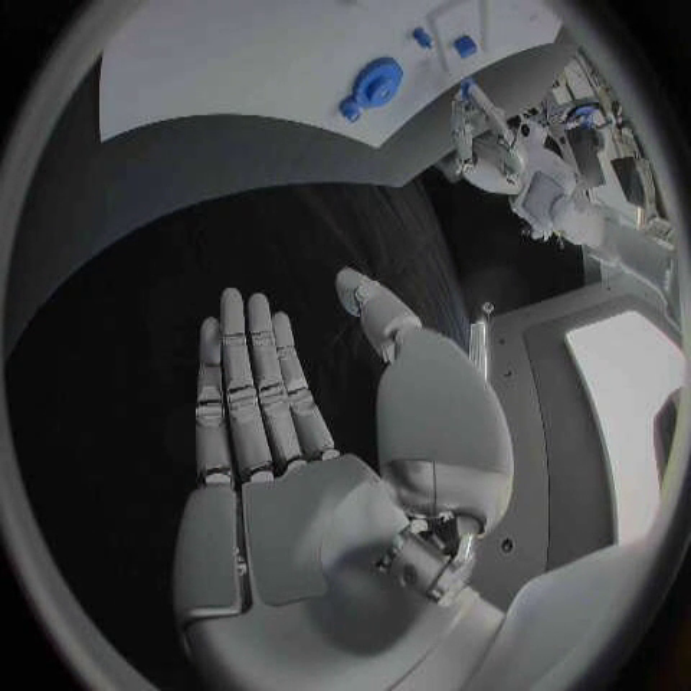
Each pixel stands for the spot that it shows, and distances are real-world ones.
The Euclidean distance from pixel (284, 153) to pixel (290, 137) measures 0.9 inches.
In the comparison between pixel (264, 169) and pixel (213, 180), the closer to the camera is pixel (213, 180).
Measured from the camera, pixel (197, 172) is 5.2 inches away.
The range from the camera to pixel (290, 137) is 6.9 inches.
